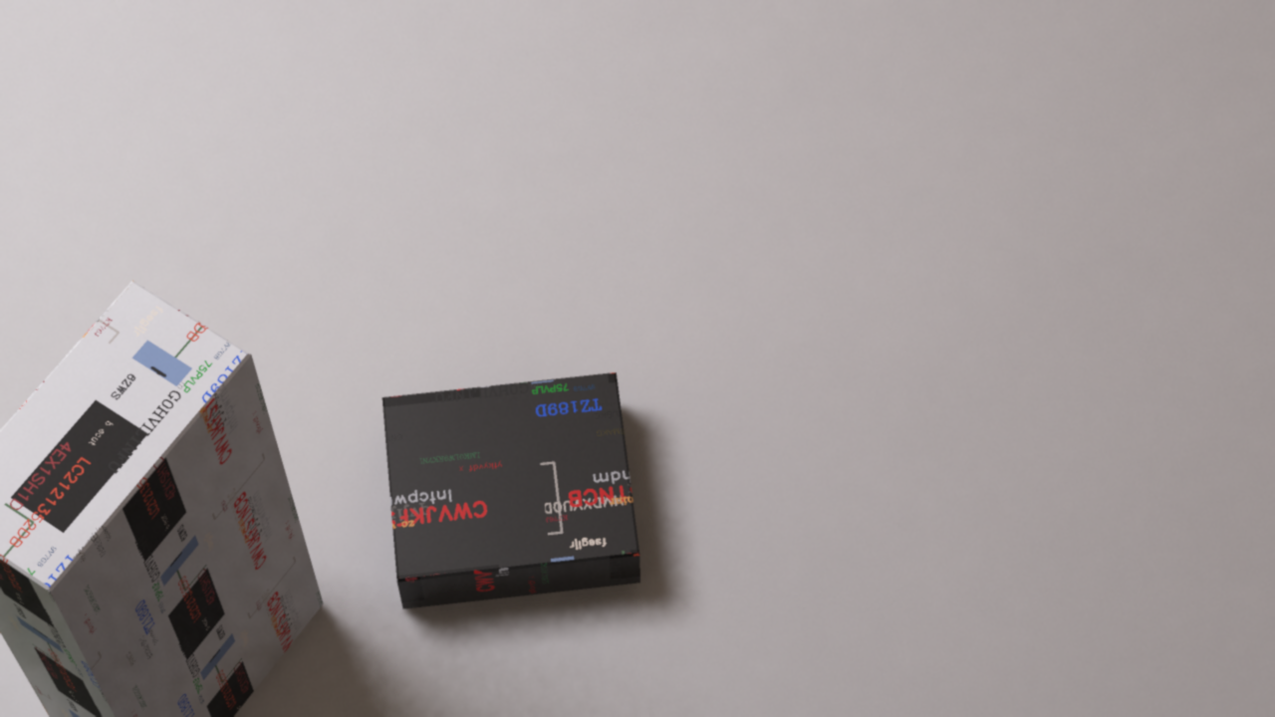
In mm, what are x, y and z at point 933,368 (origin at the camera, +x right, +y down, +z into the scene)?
(100, 4, 890)

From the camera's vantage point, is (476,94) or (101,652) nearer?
(101,652)

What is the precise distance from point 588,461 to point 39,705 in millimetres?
190

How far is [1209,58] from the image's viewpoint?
0.948 meters

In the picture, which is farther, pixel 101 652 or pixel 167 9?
pixel 167 9

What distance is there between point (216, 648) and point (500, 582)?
0.097 m

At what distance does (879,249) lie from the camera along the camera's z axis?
2.991 ft

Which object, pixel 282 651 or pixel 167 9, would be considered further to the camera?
pixel 167 9

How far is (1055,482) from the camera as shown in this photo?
2.853ft

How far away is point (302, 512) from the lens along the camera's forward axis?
866 millimetres

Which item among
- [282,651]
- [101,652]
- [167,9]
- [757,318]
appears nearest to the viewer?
[101,652]

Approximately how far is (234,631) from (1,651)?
0.096 m

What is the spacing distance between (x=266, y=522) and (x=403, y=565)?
7.2 centimetres

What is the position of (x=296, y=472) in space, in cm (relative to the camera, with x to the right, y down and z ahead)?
(-11.3, 3.8, 87.3)

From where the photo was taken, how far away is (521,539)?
0.836 meters

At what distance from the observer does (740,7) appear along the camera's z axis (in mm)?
960

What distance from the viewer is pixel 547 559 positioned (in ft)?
2.730

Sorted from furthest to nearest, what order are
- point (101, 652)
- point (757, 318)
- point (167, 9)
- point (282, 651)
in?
point (167, 9) > point (757, 318) > point (282, 651) > point (101, 652)

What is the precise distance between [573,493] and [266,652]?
0.109 meters

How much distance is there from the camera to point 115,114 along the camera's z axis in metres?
0.940

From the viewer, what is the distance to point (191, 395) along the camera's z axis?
69.3cm

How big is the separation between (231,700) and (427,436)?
0.343 feet

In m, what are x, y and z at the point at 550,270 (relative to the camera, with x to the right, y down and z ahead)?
(-0.030, -0.030, 0.909)
